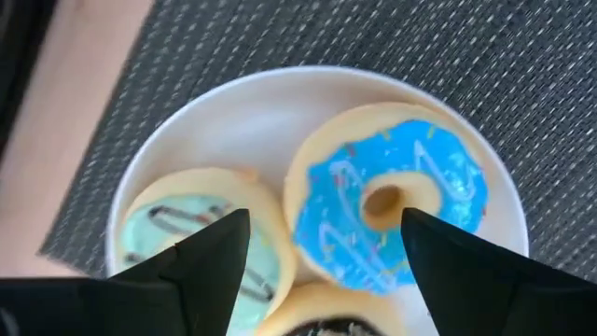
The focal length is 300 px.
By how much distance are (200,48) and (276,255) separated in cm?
9.6

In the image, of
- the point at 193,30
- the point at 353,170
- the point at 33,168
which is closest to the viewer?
the point at 353,170

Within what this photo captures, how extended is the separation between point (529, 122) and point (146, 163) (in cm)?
17.4

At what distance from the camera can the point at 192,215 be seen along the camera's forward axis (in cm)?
12.4

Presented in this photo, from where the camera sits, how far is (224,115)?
132 millimetres

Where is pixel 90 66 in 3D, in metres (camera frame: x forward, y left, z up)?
(0.138, 0.097, 0.048)

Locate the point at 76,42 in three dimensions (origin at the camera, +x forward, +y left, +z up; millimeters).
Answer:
(135, 101, 58)

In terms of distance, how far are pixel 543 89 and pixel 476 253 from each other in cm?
10.3

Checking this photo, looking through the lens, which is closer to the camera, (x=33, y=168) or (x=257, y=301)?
(x=257, y=301)

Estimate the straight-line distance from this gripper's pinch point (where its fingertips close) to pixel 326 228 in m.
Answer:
0.005

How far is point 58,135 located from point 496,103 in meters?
0.208

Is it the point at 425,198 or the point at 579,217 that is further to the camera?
the point at 579,217

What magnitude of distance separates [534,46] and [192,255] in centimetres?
15.2

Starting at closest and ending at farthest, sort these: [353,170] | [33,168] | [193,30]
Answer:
[353,170]
[193,30]
[33,168]

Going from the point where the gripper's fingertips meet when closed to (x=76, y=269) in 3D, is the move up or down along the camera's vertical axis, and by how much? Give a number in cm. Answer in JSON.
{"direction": "down", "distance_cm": 3.7}

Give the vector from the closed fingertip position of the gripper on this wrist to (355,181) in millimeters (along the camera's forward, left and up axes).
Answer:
(1, -10, 15)

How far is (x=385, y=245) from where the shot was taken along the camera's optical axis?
0.380 feet

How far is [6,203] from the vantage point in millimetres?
162

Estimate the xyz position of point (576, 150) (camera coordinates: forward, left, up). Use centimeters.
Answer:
(13.6, -12.5, 0.9)

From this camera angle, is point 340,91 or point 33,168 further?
point 33,168

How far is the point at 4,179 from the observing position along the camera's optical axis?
15.7 centimetres

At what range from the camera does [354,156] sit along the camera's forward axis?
0.110 m

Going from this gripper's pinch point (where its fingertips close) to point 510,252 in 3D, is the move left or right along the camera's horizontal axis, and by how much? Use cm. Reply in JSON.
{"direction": "right", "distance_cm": 4.0}

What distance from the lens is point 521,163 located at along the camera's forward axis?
13.9 cm

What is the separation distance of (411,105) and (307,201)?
5.4cm

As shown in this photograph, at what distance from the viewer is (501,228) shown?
0.137 meters

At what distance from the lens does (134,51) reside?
0.134m
